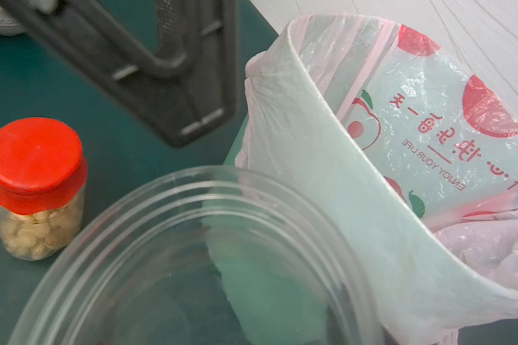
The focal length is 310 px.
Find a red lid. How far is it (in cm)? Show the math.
Position in the image: (36, 163)
Endpoints: (21, 119), (43, 210)
Span in pixels = sqrt((43 - 21)^2 + (210 - 119)^2) = 94 px
True span ≈ 7.2 cm
Depth = focal length * true span / span in pixels = 310 * 7.2 / 94 = 23.7 cm
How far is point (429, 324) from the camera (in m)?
0.17
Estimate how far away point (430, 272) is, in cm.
14.8
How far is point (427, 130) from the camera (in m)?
0.30
